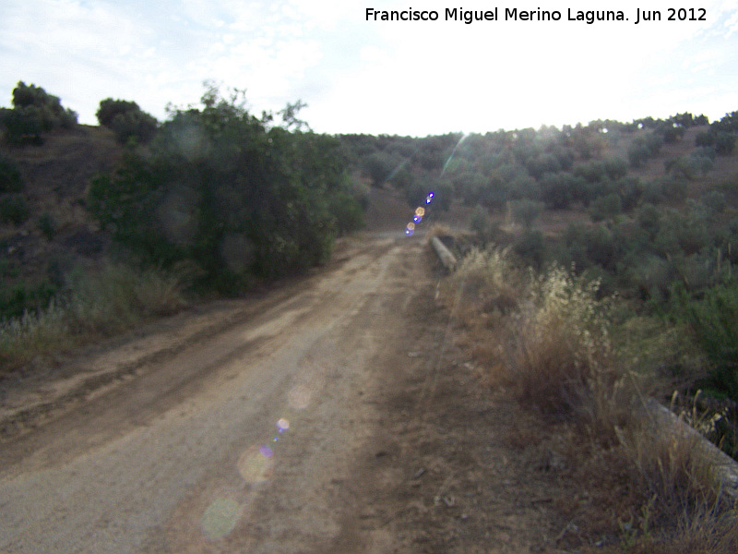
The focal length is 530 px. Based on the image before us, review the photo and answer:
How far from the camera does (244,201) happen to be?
14492mm

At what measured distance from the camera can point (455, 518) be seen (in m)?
3.53

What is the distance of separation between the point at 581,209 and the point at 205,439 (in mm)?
33083

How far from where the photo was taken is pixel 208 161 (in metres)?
13.9

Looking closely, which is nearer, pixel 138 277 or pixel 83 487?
pixel 83 487

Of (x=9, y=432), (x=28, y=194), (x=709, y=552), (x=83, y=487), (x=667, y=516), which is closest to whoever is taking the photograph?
(x=709, y=552)

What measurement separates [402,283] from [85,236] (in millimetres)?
30627

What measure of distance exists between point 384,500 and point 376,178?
66200 millimetres

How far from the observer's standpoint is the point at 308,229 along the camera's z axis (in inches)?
688

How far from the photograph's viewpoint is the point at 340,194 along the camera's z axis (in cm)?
3294

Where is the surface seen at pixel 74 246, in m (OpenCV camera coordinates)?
(-19.86, -2.02, 35.94)

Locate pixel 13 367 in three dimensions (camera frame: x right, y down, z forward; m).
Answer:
(-4.73, 1.20, 7.09)

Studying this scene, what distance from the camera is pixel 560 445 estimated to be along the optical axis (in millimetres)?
4242

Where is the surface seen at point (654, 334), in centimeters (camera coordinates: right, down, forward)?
(315, 64, 588)

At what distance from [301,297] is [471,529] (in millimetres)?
9812

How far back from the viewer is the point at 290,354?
770cm

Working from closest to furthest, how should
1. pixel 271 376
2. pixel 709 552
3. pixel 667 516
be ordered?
pixel 709 552, pixel 667 516, pixel 271 376

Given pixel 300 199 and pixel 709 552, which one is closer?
pixel 709 552

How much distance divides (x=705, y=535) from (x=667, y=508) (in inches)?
15.4

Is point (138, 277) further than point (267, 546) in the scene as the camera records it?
Yes

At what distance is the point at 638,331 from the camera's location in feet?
18.7

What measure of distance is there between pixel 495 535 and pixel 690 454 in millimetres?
1300

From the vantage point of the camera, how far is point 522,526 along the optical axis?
11.0ft
